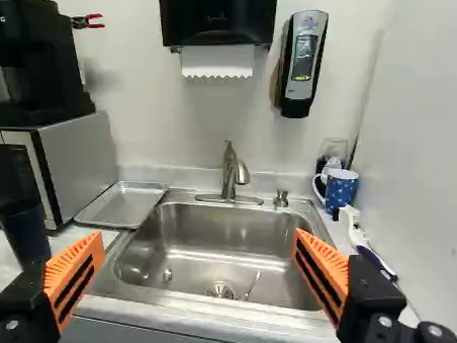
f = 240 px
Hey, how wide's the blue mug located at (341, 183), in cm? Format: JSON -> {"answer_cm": 15.3}
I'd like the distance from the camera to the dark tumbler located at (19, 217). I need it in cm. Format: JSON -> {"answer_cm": 53.3}
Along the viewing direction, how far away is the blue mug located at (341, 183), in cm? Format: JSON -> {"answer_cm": 76.2}
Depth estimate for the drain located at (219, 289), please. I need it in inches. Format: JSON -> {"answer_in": 31.4}
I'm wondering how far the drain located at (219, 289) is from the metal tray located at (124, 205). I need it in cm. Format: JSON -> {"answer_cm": 45.1}
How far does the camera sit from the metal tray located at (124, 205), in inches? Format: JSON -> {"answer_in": 35.8}
